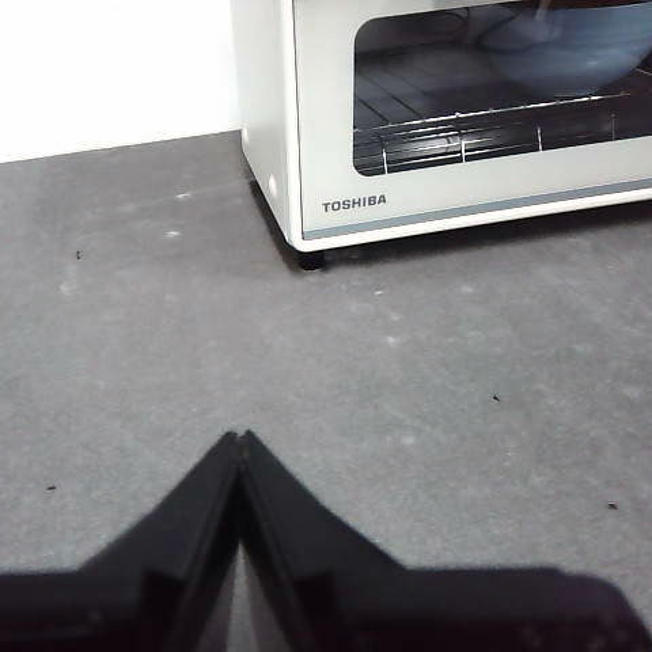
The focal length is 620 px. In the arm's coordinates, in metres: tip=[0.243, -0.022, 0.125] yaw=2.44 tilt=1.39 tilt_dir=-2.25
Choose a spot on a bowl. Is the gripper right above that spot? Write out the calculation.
Bowl: at (561, 53)
Where the gripper would land: below the picture
Offset right in the picture ≈ 0.191 m
Offset up in the picture ≈ 0.307 m
Picture right, in the arm's axes = (cos(yaw), sin(yaw)) = (cos(2.44), sin(2.44)) = (-0.764, 0.645)
Picture up, in the arm's axes = (-sin(yaw), cos(yaw)) = (-0.645, -0.764)
Move = offset right · picture right + offset up · picture up = 0.191 · (-0.764, 0.645) + 0.307 · (-0.645, -0.764) = (-0.344, -0.111) m
Target = tip + move = (0.243, -0.022) + (-0.344, -0.111) = (-0.101, -0.133) m
Distance to move = √((-0.344)² + (-0.111)²) = 0.361 m
Lined up (within 0.02 m)? 0.361 ≥ 0.02, so no
